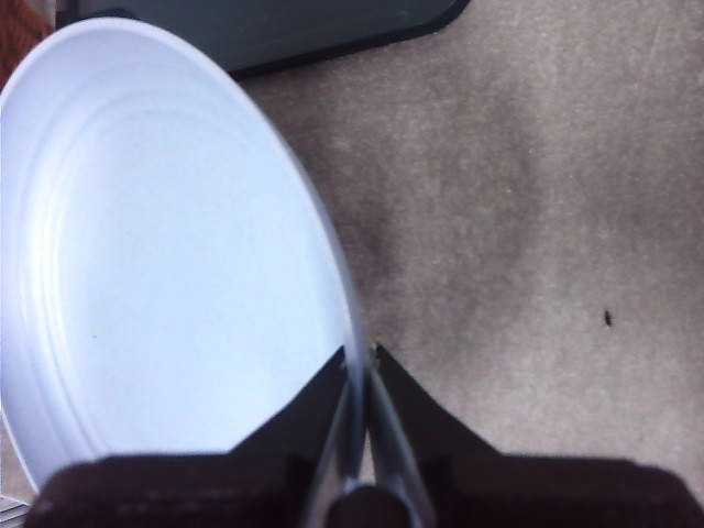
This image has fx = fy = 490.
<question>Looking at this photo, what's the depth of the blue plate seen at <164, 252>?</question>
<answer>Around 0.189 m</answer>
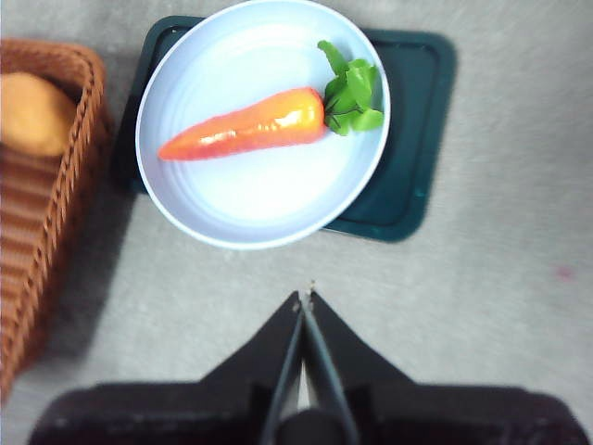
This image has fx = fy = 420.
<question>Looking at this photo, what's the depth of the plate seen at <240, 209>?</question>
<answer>Around 0.328 m</answer>
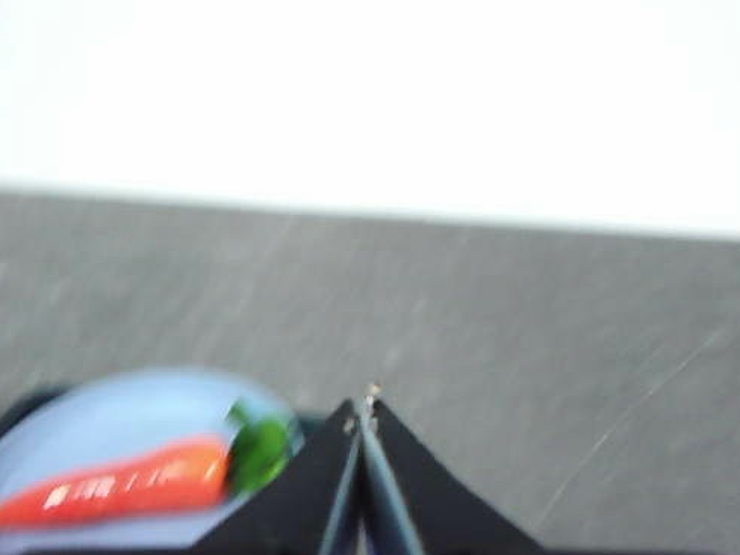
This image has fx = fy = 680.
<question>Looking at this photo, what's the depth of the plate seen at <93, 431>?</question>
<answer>Around 0.463 m</answer>
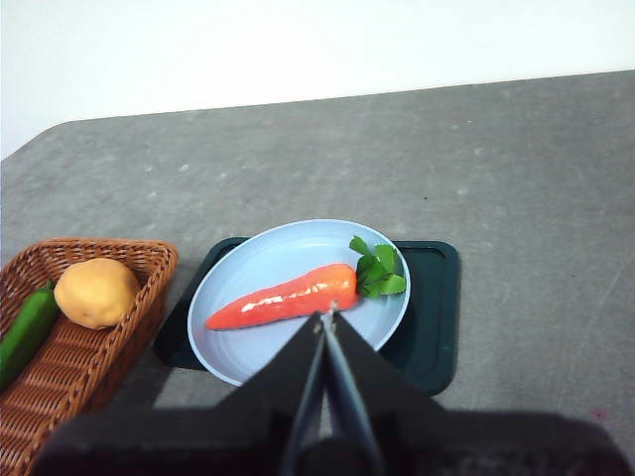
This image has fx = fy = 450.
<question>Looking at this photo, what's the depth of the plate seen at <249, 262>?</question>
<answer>Around 0.454 m</answer>
